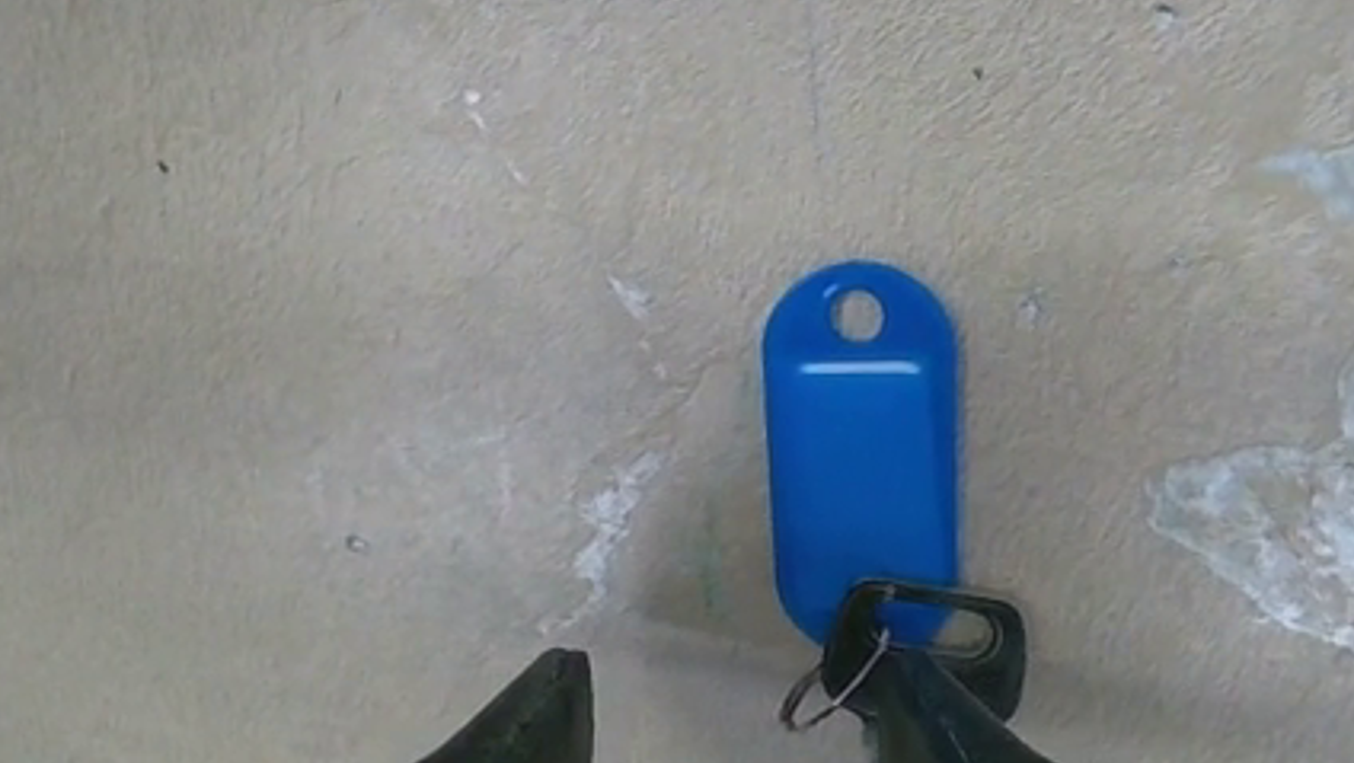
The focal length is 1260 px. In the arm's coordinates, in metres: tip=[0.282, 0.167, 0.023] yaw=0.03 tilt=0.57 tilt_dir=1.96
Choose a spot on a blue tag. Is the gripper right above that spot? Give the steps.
Blue tag: pixel (860, 413)
Where the gripper would land: (756, 633)
Gap right in the picture ≈ 0.013 m
Gap up in the picture ≈ 0.031 m
Picture right, in the arm's axes = (cos(yaw), sin(yaw)) = (cos(0.03), sin(0.03)) = (1.000, 0.030)
Picture up, in the arm's axes = (-sin(yaw), cos(yaw)) = (-0.030, 1.000)
Move = gap right * picture right + gap up * picture up = 0.013 * (1.000, 0.030) + 0.031 * (-0.030, 1.000) = (0.012, 0.031) m
Target = tip + move = (0.282, 0.167) + (0.012, 0.031) = (0.294, 0.198) m
Distance to move = sqrt(0.012^2 + 0.031^2) = 0.033 m
Lined up (within 0.02 m)? 0.033 >= 0.02, so no
